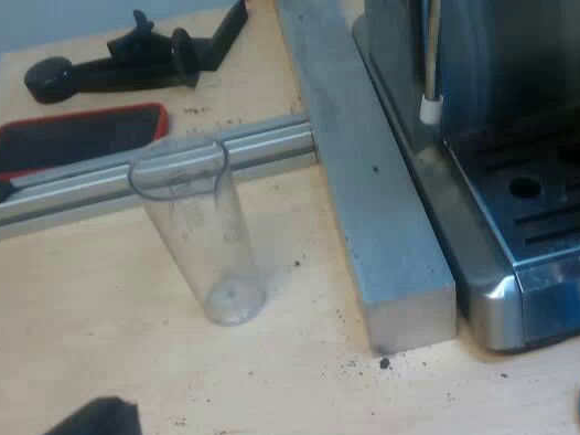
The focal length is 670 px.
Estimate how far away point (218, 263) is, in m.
0.381
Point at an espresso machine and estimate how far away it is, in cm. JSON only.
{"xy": [566, 253], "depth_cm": 35.4}
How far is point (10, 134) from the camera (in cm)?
56.2
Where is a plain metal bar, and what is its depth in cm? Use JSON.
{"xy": [374, 199], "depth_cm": 39.9}
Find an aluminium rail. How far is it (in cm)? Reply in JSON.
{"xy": [79, 187], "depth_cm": 48.3}
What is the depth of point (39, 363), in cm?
41.1
